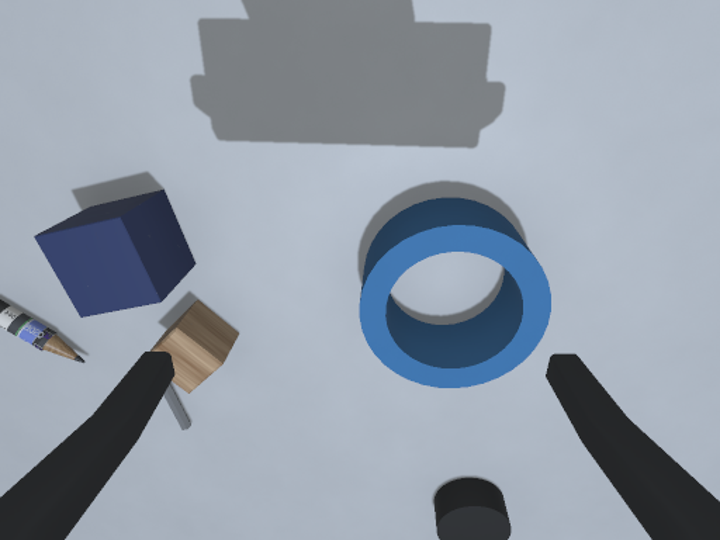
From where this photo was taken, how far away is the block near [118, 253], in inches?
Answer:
9.7
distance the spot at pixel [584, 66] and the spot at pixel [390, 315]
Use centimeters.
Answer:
17.3
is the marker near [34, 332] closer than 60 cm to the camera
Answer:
yes
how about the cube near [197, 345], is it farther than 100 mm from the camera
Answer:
yes
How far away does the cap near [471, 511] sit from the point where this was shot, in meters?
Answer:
0.356
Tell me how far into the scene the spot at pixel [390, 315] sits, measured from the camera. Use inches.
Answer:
11.1
